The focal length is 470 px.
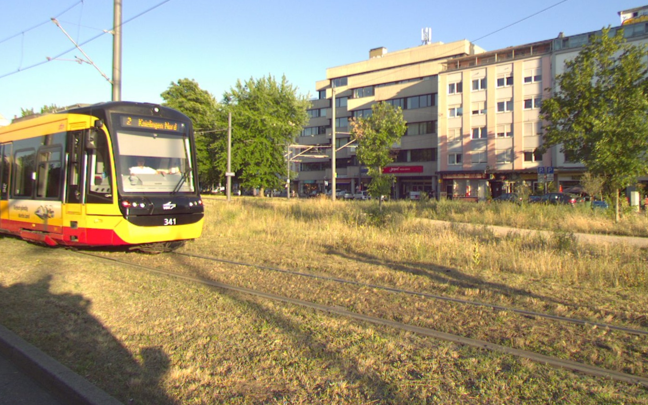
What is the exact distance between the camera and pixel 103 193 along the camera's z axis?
10255mm

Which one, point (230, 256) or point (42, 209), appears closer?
point (230, 256)

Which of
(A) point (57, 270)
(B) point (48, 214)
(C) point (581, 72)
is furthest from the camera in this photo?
(C) point (581, 72)

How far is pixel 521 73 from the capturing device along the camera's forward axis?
172 ft

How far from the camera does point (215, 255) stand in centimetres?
1112

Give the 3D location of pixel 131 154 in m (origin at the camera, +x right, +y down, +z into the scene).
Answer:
(-4.38, -1.09, 10.99)

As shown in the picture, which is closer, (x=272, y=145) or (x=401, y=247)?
(x=401, y=247)

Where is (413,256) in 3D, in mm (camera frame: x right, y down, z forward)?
(2058, 1195, 10845)

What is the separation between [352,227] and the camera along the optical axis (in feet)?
57.9

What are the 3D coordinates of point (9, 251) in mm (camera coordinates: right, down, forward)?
(-7208, 1086, 11288)

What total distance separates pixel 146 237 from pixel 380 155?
29.5ft

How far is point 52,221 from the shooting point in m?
11.3

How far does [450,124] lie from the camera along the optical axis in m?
59.0

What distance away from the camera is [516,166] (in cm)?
5317

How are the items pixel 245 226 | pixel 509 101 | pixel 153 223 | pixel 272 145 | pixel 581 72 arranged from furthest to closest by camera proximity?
1. pixel 272 145
2. pixel 509 101
3. pixel 581 72
4. pixel 245 226
5. pixel 153 223

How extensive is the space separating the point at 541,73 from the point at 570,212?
36336mm

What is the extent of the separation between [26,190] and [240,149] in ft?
156

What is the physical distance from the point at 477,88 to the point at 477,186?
1169cm

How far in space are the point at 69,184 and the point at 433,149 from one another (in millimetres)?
60551

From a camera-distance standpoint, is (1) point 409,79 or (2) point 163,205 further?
(1) point 409,79

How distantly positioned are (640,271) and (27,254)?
12567mm

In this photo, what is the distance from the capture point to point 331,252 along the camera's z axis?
11438mm

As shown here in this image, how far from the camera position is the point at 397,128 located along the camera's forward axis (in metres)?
16.9
